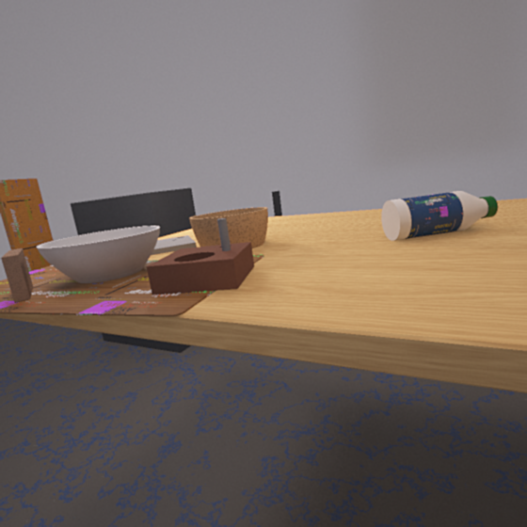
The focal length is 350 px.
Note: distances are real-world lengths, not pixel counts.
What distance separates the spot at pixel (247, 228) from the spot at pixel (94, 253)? Roughly 217 millimetres
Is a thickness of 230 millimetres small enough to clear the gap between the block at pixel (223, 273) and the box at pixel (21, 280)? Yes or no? No
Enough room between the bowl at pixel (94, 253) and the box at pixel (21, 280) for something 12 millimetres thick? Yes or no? Yes
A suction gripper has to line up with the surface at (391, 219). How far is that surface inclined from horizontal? Roughly 90°
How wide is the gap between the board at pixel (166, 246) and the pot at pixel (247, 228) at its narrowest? Roughly 25 millimetres
